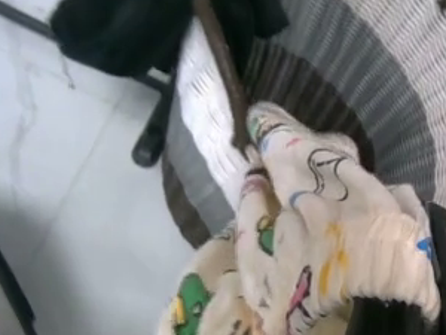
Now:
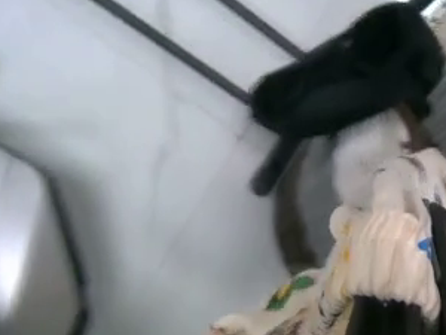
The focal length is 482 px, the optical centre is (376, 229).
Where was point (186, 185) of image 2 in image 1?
[56, 164]
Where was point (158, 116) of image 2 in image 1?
[10, 93]
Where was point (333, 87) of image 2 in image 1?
out of view
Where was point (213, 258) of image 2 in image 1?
[100, 239]
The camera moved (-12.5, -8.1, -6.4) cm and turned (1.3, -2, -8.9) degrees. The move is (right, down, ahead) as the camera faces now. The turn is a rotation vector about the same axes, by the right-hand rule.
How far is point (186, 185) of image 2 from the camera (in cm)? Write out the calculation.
In image 1: (56, 164)
Lens distortion: too large to triangulate
Estimated depth ≈ 81.5 cm
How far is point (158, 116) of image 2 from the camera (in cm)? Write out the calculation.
In image 1: (10, 93)
Lens distortion: too large to triangulate
Estimated depth ≈ 80.4 cm
